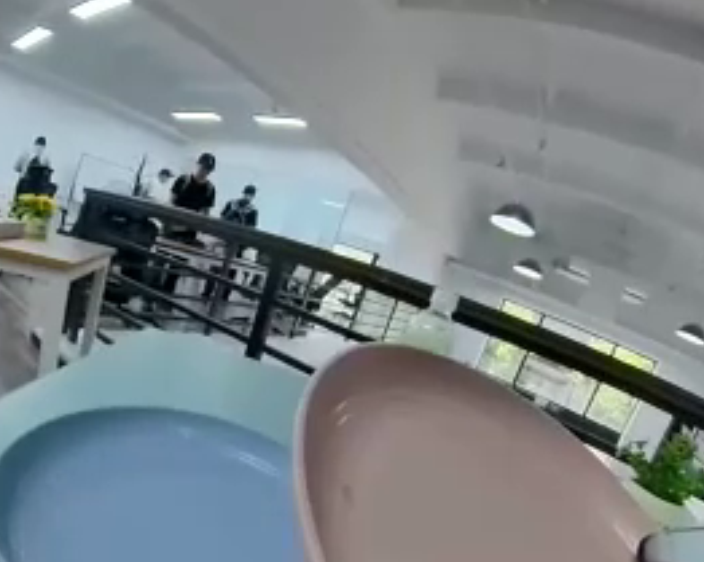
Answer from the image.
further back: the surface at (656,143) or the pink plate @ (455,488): the surface at (656,143)
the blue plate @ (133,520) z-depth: 22 cm
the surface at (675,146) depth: 374 cm
